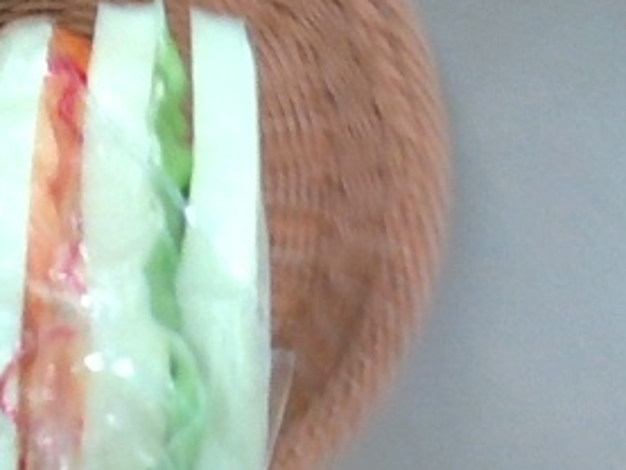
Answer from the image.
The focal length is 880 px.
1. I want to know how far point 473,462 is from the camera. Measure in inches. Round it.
About 15 in.
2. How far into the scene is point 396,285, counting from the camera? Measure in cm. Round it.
About 32 cm.
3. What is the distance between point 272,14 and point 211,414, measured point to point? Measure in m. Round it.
About 0.26 m.
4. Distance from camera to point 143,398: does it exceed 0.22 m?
No.
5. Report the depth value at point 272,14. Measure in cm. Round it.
About 35 cm.
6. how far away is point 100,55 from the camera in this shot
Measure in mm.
About 126 mm.
